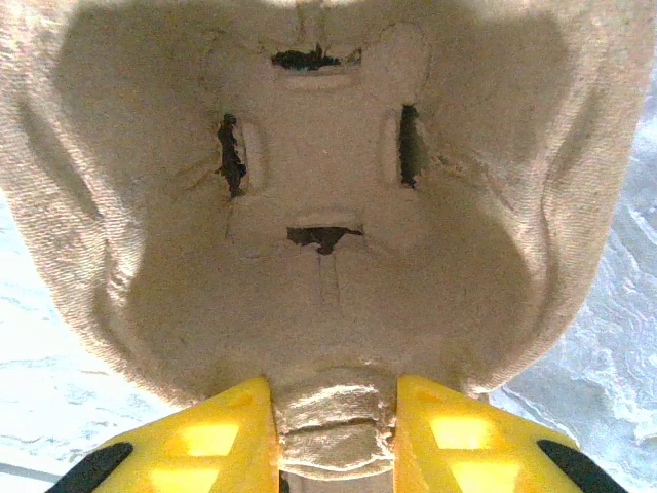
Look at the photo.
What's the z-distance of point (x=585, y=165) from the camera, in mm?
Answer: It's roughly 68 mm from the lens.
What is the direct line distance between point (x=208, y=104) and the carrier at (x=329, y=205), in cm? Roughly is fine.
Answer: About 4 cm.
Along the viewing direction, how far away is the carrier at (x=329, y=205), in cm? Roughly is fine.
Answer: It's roughly 11 cm from the lens.
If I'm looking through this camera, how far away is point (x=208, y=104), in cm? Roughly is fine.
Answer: 10 cm from the camera.
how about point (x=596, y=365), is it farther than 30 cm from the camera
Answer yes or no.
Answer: no
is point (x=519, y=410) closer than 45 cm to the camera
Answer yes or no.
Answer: yes
